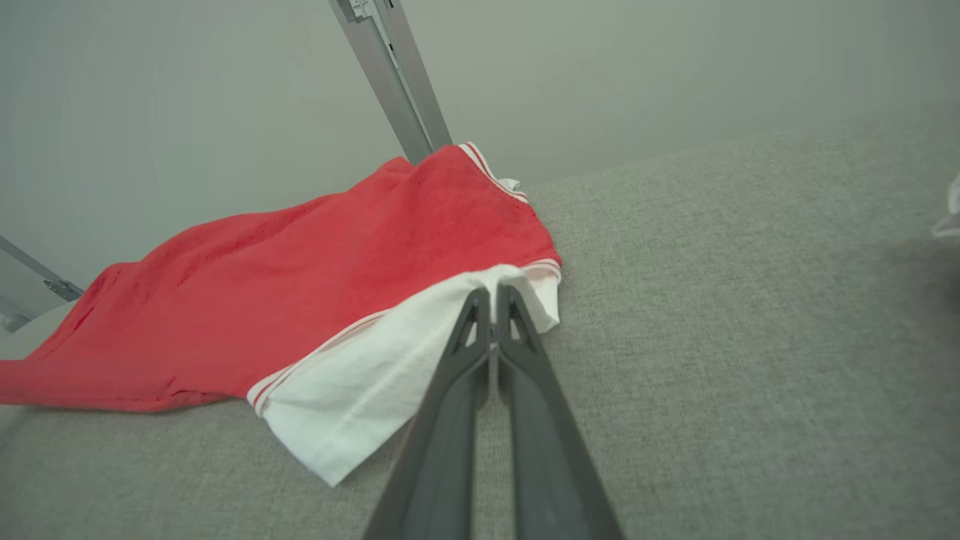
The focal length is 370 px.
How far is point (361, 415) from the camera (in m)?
0.144
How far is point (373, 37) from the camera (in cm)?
44.8
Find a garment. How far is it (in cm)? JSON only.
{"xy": [322, 278], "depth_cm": 24.6}
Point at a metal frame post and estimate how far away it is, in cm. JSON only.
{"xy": [390, 76], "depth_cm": 48.0}
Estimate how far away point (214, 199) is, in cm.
64.8
